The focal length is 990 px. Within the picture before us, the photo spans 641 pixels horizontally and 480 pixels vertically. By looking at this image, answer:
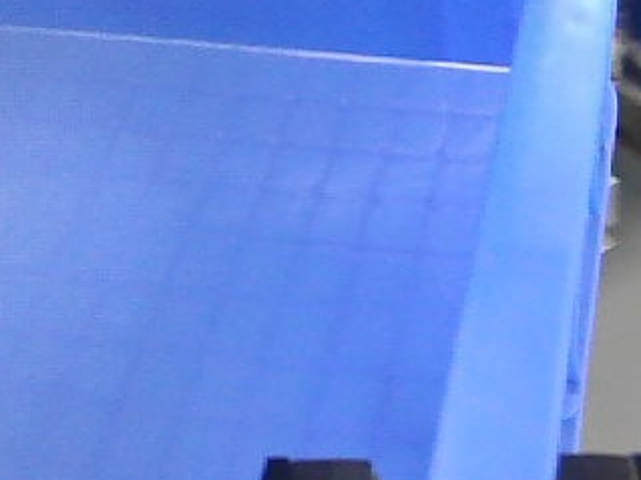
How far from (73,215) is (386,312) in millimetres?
119

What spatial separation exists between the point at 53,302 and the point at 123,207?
4.2 centimetres

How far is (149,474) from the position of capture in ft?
0.988

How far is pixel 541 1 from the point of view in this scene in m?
0.183

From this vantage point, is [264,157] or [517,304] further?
[264,157]

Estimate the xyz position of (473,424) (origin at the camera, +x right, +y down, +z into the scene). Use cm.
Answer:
(1.7, 2.1, 11.0)

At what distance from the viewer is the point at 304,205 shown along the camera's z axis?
355mm

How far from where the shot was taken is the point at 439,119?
1.171 ft

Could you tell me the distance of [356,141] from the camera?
0.363 meters

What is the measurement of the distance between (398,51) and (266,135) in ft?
0.195

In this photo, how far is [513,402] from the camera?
4.43 inches

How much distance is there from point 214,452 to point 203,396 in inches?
0.83

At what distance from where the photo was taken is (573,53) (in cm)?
16.9

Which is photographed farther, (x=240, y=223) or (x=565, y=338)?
(x=240, y=223)

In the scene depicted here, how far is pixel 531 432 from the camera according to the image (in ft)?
0.361

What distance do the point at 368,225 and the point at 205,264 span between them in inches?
2.23

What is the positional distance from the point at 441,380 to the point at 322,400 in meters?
0.043

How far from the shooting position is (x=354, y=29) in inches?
14.74

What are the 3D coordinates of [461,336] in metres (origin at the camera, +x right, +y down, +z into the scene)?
(0.018, 0.012, 0.124)

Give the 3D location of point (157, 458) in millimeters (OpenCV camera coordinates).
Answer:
(-47, 65, 304)

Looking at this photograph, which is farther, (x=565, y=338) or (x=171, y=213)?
(x=171, y=213)
